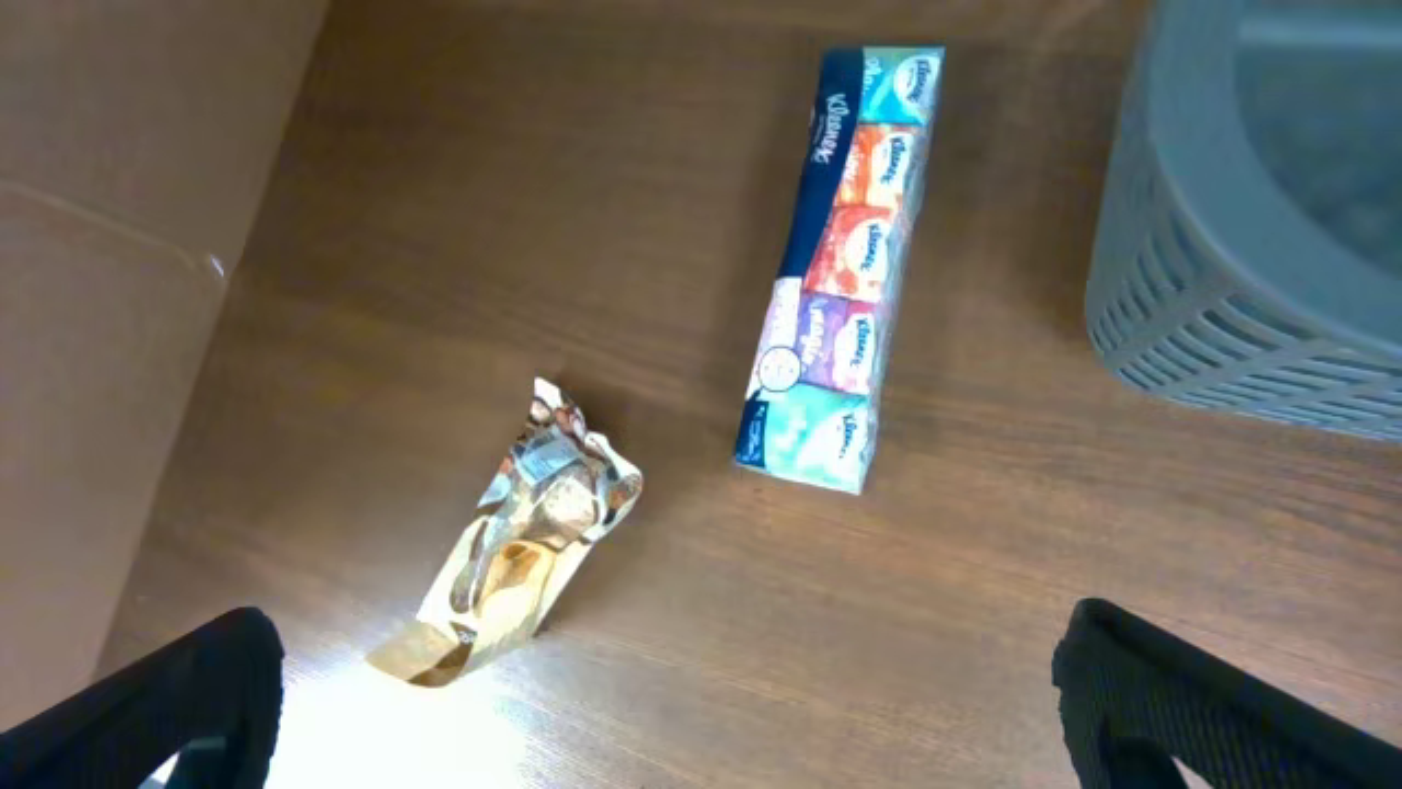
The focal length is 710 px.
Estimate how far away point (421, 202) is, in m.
0.57
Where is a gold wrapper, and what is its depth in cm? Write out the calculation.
Pixel: (566, 485)
Edge pixels: (437, 685), (590, 432)
Size in the image = √((590 − 437)² + (685 − 432)²) = 296 px
Real size ≈ 18.0 cm
Depth = focal length × real size / size in the image = 710 × 18.0 / 296 = 43.2 cm
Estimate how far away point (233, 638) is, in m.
0.08
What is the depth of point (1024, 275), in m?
0.44
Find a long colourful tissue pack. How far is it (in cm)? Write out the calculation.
Pixel: (805, 441)
Edge pixels: (797, 481), (888, 50)
Size in the image = √((888 − 797)² + (481 − 50)²) = 441 px
Real size ≈ 26.5 cm
Depth = focal length × real size / size in the image = 710 × 26.5 / 441 = 42.7 cm
